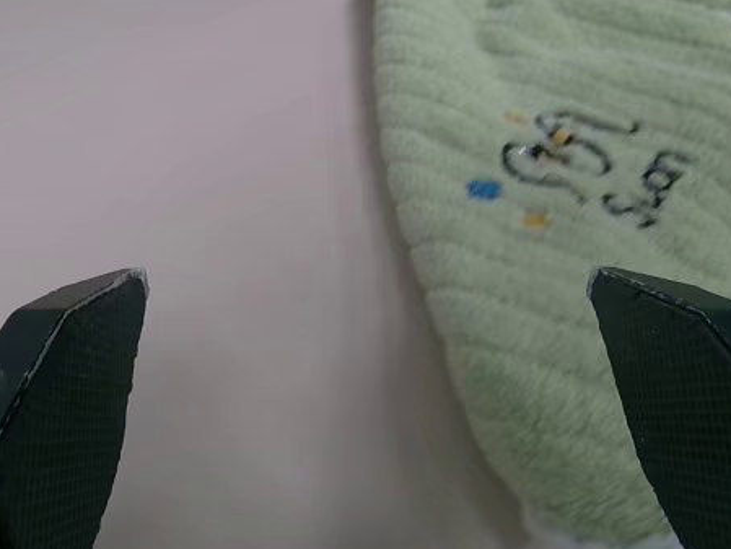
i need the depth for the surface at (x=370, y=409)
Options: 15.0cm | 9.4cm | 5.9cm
15.0cm

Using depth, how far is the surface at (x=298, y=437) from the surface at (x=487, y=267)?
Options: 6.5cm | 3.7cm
6.5cm

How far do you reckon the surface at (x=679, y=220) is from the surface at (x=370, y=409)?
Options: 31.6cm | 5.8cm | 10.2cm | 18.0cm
10.2cm

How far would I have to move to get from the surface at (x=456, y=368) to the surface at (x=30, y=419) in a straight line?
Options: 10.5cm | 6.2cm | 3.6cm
10.5cm

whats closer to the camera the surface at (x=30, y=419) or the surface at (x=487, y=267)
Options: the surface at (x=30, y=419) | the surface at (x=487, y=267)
the surface at (x=30, y=419)

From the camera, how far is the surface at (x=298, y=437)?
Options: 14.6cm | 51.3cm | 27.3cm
14.6cm

